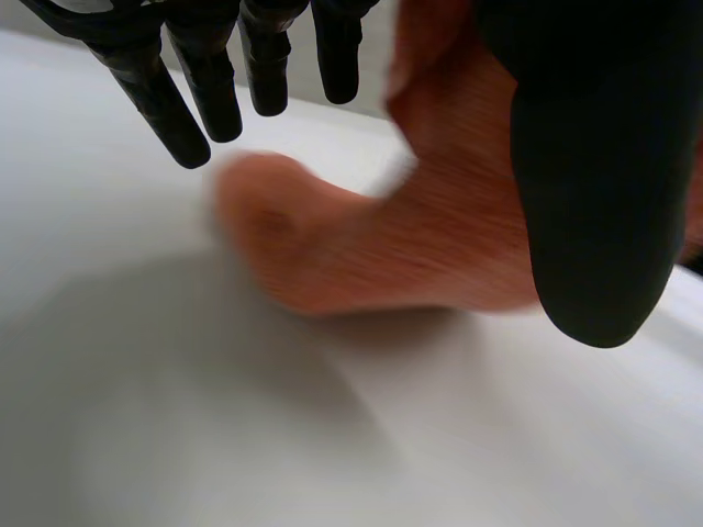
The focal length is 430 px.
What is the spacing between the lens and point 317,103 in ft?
2.507
